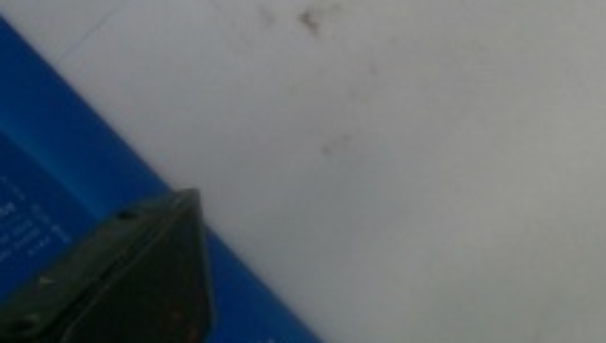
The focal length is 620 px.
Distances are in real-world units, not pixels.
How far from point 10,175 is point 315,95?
0.099 m

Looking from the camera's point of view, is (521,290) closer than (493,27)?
No

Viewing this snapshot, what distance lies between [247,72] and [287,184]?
4.4 centimetres

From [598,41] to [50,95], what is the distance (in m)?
0.191

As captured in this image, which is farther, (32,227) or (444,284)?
(444,284)

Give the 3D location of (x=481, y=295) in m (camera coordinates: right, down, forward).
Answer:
(0.074, 0.052, 0.248)

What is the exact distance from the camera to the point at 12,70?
22.0 centimetres

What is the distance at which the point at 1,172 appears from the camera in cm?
18.8

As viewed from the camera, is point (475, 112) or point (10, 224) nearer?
point (10, 224)

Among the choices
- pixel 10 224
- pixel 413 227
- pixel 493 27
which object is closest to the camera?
pixel 10 224

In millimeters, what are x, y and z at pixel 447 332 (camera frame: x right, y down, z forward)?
(61, 68, 255)

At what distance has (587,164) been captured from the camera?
225mm

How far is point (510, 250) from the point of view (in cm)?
24.0

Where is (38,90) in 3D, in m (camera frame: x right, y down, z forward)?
(-0.085, -0.027, 0.223)

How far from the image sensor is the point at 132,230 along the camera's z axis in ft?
0.284

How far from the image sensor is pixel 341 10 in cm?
21.9

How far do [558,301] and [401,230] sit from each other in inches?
2.91

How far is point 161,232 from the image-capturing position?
8.5 cm

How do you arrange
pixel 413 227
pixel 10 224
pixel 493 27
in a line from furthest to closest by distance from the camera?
pixel 413 227
pixel 493 27
pixel 10 224

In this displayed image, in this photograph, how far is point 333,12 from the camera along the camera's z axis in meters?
0.219

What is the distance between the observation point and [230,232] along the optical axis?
25.3 cm

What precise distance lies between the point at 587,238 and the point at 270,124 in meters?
0.133

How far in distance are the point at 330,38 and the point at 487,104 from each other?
0.062 meters
